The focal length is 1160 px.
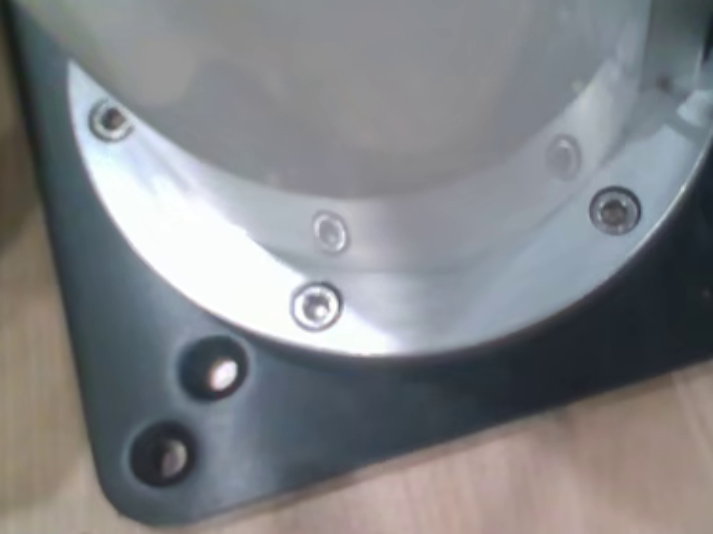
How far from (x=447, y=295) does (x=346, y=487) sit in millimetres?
40

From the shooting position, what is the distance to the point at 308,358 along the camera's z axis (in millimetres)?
207

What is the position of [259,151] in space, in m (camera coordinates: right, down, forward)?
(-0.012, -0.015, 0.150)

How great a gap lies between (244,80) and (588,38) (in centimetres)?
5.0

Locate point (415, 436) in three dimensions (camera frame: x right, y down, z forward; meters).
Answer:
(0.010, 0.030, 0.203)

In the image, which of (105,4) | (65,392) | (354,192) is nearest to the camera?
(105,4)

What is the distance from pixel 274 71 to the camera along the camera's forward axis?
12.5cm

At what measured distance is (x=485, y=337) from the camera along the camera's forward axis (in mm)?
194

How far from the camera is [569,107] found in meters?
0.172

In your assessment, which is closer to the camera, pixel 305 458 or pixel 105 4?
pixel 105 4

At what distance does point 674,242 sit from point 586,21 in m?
0.070

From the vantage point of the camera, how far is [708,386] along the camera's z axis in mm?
201

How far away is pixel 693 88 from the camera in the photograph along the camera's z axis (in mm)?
200

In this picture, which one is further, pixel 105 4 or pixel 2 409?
pixel 2 409

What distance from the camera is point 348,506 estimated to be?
206mm

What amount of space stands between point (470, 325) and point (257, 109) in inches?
2.87

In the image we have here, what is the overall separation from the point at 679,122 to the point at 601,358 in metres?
0.043

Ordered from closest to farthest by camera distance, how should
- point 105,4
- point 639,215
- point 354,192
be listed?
1. point 105,4
2. point 354,192
3. point 639,215

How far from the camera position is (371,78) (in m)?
0.130

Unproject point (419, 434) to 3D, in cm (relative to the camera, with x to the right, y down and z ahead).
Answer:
(1.1, 2.9, 20.3)

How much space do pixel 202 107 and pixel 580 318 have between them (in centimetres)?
9.2

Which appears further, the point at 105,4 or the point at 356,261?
the point at 356,261

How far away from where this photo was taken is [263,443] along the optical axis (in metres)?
0.207
